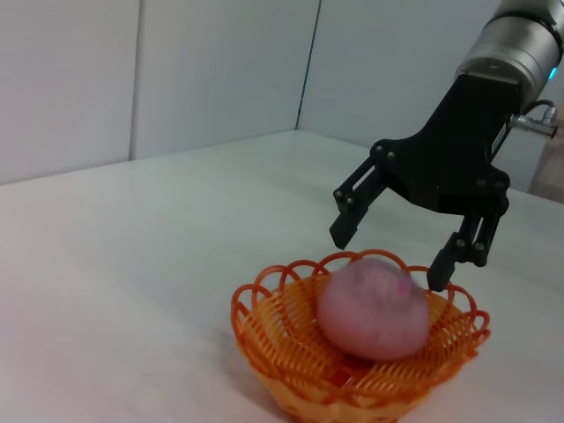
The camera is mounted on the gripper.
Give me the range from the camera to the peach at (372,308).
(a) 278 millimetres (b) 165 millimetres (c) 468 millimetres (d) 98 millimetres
a
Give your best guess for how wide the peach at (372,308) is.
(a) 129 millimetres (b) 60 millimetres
b
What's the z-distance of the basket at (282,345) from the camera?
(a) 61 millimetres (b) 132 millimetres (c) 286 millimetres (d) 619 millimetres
c
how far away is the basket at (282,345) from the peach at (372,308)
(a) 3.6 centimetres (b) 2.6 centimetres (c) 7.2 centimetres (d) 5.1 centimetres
d
